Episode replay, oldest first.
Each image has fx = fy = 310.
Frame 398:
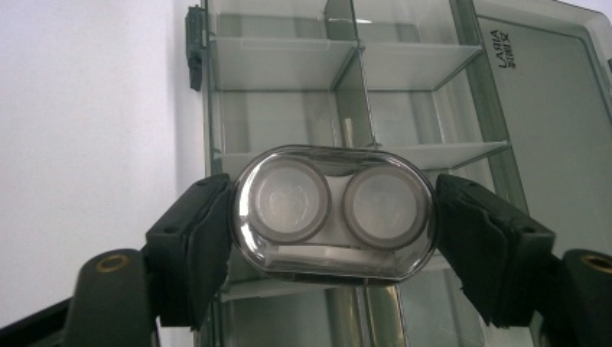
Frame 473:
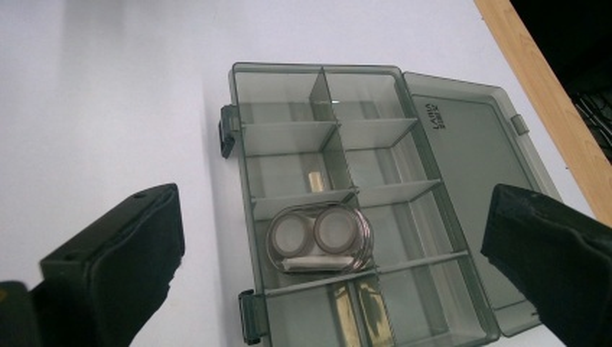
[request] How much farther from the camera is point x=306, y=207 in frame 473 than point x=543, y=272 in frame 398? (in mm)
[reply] 119 mm.
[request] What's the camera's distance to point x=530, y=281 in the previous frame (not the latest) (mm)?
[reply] Approx. 66 mm.
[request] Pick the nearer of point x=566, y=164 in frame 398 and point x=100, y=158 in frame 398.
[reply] Point x=100, y=158 in frame 398.
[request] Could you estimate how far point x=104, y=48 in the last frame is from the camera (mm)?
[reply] Approx. 235 mm.
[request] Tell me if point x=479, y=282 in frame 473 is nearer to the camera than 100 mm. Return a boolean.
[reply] False
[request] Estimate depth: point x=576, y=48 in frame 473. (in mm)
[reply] Approx. 1087 mm.
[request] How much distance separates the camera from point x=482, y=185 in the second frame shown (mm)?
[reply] Approx. 259 mm.
